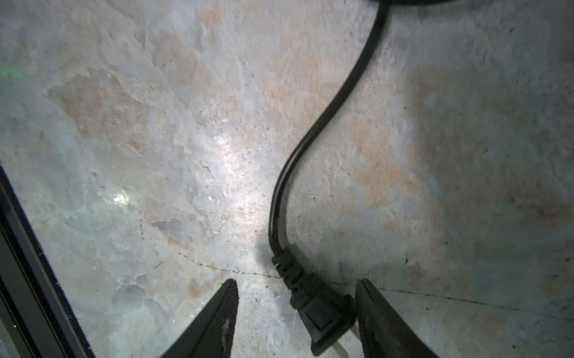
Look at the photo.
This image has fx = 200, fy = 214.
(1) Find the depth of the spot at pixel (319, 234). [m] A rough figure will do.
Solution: 0.11 m
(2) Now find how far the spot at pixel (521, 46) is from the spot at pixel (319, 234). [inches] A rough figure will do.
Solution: 5 in
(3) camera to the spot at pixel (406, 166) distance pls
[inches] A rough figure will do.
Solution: 4 in
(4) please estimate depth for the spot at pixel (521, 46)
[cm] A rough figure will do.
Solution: 8 cm
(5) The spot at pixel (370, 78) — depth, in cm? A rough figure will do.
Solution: 9 cm
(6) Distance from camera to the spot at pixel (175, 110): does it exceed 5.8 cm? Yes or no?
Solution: Yes
